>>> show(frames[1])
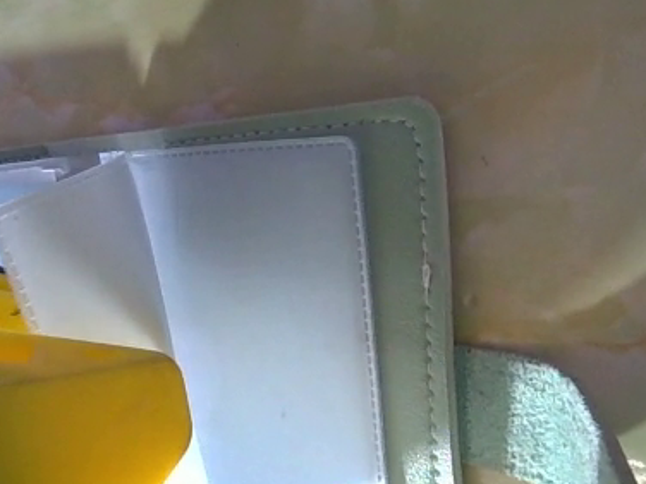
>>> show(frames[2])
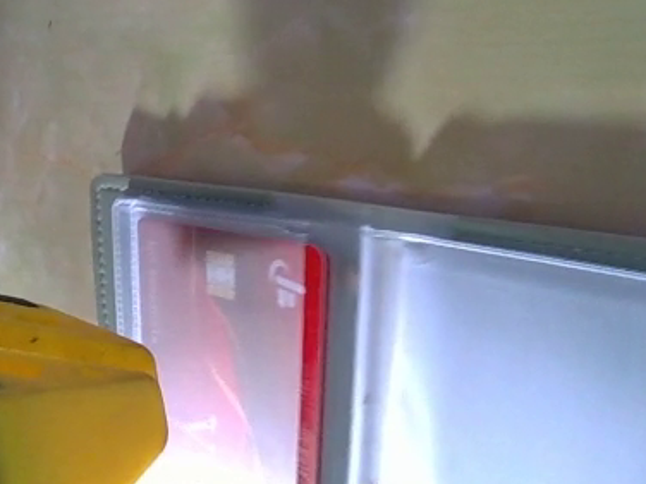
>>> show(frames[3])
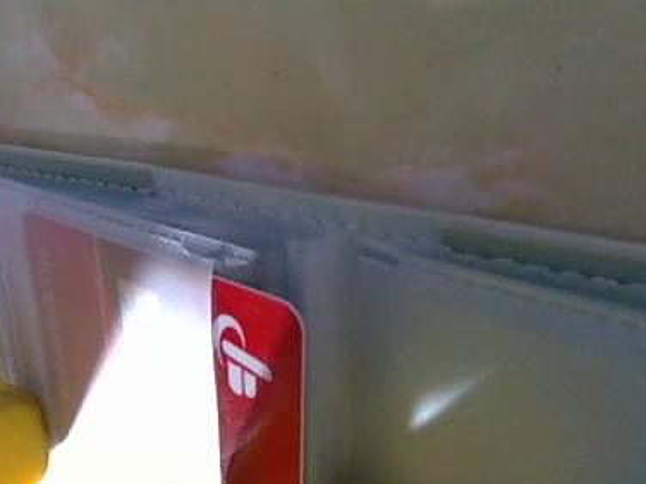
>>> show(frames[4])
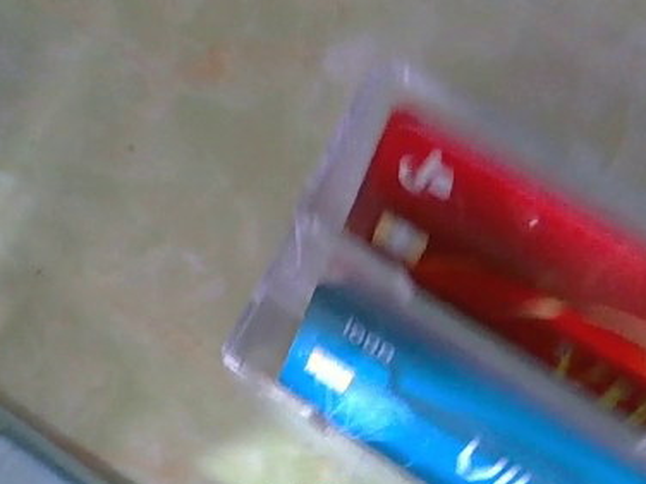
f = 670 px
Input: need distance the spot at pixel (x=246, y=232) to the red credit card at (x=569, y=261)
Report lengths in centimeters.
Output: ~9.4 cm
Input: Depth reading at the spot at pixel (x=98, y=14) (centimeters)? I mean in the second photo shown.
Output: It's 17.4 cm away.
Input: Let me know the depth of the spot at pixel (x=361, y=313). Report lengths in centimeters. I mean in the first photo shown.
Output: Maybe 12.3 cm.
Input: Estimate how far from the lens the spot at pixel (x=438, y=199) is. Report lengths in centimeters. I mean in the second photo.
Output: That's 13.4 cm.
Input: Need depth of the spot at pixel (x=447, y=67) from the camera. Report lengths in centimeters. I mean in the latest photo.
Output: I'd estimate 18.5 cm.
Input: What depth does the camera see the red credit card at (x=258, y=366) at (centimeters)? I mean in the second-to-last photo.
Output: Somewhere near 8.1 cm.
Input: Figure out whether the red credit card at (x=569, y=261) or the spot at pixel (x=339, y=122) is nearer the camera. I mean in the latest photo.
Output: That's the red credit card at (x=569, y=261).
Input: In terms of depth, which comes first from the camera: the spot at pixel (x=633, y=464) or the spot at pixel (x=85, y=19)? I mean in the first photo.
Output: Pretty sure it's the spot at pixel (x=633, y=464).
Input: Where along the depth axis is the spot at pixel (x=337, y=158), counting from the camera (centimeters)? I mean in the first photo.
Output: 11.8 cm, roughly.
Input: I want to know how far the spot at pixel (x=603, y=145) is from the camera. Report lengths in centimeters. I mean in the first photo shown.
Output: Approximately 9.9 cm.
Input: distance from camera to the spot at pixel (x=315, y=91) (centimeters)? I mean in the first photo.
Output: Maybe 12.1 cm.
